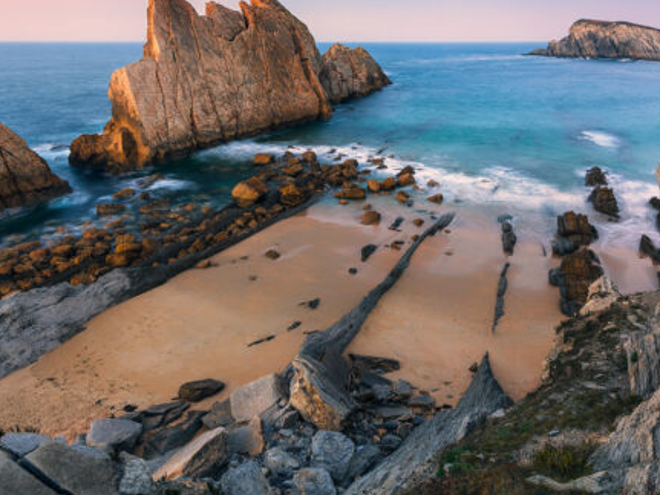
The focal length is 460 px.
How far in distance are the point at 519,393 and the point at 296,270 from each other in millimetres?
13244

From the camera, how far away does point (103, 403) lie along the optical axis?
15.9m

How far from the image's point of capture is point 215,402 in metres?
15.8

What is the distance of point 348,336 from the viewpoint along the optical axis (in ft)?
61.7

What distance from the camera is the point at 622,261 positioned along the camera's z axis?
25.5 meters

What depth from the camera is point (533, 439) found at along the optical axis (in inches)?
417

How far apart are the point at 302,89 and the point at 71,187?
112ft

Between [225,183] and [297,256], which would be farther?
[225,183]

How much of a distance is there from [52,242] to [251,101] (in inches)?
1319

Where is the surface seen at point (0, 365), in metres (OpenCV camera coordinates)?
(-12.16, 4.32, 17.54)

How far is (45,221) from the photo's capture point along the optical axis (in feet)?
109

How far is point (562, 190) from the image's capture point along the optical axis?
124 ft

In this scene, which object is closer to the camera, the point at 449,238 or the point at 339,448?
the point at 339,448

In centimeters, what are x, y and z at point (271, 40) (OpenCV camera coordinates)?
(-746, -2676, 5896)

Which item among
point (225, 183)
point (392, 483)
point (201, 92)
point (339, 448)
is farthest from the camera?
point (201, 92)

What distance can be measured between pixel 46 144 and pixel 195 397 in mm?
51121

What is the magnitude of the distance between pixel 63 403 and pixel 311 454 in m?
9.23

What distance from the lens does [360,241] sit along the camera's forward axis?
95.1 ft

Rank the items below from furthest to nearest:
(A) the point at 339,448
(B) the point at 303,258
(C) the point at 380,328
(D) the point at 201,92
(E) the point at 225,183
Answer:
(D) the point at 201,92
(E) the point at 225,183
(B) the point at 303,258
(C) the point at 380,328
(A) the point at 339,448

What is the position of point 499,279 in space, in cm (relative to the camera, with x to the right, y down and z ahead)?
(878, 161, 2378)

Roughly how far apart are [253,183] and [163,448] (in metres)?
26.4

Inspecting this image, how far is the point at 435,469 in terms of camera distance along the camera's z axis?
404 inches

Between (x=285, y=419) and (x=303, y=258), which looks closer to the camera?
(x=285, y=419)
